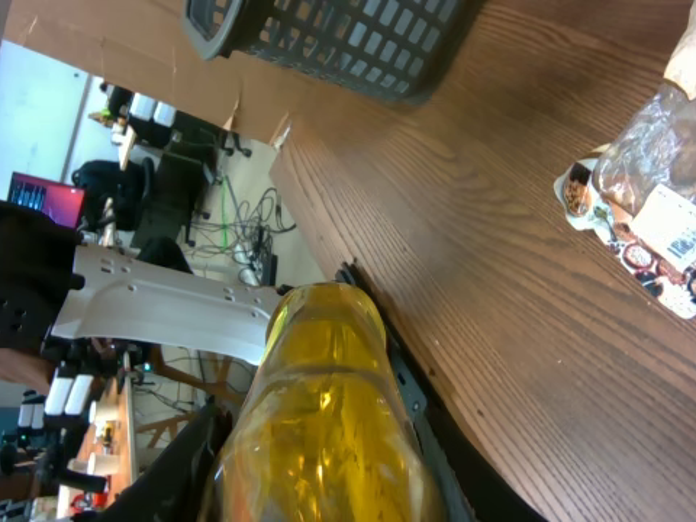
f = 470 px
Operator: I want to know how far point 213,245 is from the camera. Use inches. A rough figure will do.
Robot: Approximately 136 in.
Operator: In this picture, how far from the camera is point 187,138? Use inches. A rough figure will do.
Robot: I'd say 136 in.
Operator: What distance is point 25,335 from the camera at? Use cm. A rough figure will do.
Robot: 32 cm or so.
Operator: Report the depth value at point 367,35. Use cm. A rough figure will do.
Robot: I'd say 51 cm.
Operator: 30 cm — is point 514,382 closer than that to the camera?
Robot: no
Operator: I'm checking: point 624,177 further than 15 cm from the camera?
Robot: yes
